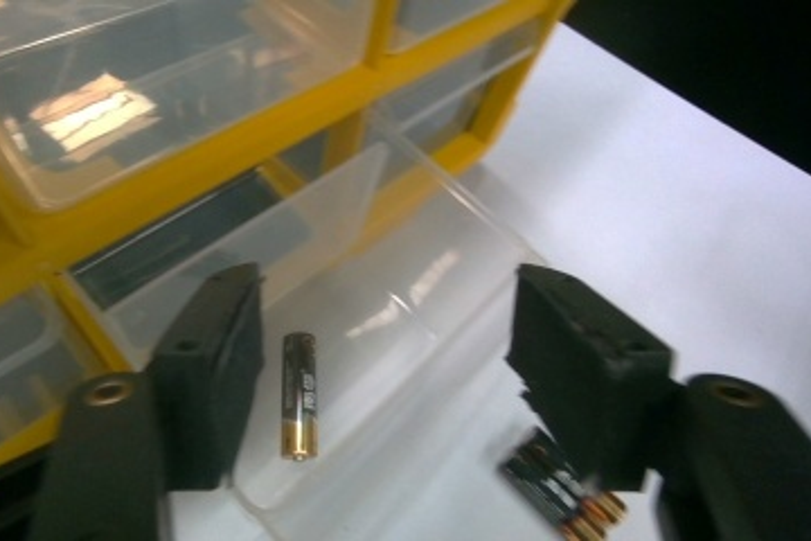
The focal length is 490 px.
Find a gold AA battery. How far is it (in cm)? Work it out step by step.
Pixel: (300, 382)
Endpoints: (299, 334), (299, 460)
Span in pixels = 460 - 334 = 126 px
Real span ≈ 5.1 cm
Distance = focal length · real span / span in pixels = 490 · 5.1 / 126 = 19.8 cm
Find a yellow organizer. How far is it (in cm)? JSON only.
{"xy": [296, 61], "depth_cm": 15.1}
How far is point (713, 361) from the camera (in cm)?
27.5
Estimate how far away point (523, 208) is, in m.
0.31
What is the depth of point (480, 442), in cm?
23.0
